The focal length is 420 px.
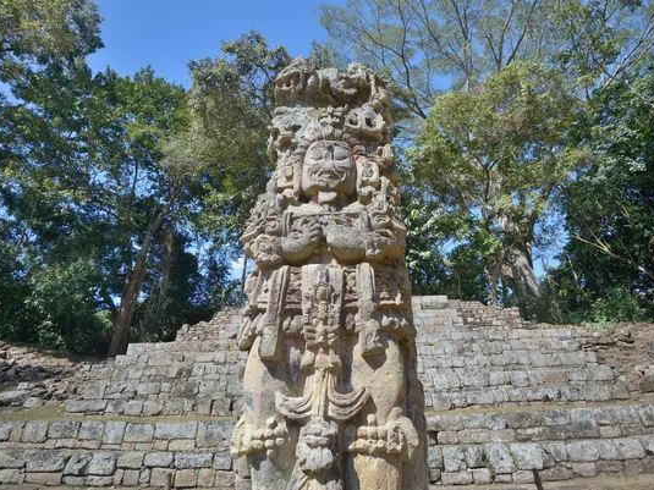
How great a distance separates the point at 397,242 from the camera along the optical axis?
3.49 m

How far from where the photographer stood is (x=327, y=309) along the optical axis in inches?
125

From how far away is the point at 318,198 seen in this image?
389 cm

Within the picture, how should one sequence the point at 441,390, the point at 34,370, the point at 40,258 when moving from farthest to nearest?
the point at 40,258, the point at 34,370, the point at 441,390

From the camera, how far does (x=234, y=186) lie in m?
16.8

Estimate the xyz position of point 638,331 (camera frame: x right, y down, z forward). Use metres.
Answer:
(7.25, 2.02, 9.48)

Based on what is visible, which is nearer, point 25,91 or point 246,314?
point 246,314

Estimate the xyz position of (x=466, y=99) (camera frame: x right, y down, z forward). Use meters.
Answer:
(4.93, -5.14, 14.61)

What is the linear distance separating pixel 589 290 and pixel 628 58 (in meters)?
9.67

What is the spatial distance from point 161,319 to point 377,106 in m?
18.6

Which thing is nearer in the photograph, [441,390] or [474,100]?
[441,390]

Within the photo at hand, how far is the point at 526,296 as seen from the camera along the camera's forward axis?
48.0ft

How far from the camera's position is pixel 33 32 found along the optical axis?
1398 cm

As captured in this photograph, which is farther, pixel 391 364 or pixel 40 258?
pixel 40 258

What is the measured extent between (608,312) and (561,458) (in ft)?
32.1

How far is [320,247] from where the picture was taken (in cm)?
359

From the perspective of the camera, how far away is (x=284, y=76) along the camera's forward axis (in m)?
4.71

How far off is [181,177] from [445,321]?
1465 cm

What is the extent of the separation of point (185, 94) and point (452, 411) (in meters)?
20.4

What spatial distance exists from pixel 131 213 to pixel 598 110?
1920cm

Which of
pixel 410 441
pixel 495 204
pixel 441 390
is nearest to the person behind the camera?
pixel 410 441

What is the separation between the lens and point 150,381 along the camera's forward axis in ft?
27.1

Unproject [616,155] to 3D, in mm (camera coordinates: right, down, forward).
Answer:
(9239, -2844, 13011)
